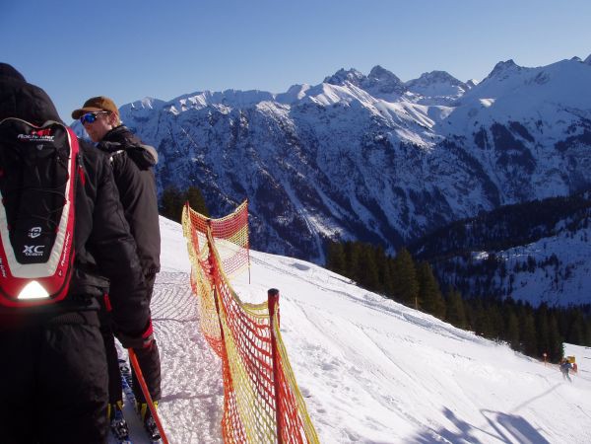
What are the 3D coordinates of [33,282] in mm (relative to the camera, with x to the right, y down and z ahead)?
(-1304, 302, 2424)

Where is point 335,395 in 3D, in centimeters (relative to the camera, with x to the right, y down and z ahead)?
(55, 237, 666)

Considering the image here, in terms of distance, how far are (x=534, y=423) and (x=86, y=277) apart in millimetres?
12594

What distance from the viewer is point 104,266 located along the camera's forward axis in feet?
9.36

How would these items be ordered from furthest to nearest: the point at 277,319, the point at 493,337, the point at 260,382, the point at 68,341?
the point at 493,337, the point at 260,382, the point at 277,319, the point at 68,341

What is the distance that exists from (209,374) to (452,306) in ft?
184

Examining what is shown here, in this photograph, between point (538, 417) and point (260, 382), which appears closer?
point (260, 382)

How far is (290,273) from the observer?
2400 cm

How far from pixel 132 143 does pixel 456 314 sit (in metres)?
57.3

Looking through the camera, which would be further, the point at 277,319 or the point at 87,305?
the point at 277,319

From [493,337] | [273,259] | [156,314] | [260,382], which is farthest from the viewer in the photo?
[493,337]

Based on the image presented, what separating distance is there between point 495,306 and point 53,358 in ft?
257

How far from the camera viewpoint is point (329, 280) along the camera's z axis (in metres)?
27.1

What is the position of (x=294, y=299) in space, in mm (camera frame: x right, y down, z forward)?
(-40, 2103, 13219)

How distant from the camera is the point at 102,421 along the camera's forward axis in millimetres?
2658

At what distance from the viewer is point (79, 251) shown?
2676 millimetres

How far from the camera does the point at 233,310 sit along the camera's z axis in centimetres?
534

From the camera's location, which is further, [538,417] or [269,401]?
[538,417]

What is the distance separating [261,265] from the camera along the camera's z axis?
23.0 m

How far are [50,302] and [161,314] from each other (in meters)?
6.43

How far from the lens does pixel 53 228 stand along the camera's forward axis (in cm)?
250

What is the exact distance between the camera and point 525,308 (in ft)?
249

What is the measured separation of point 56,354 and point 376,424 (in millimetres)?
4668
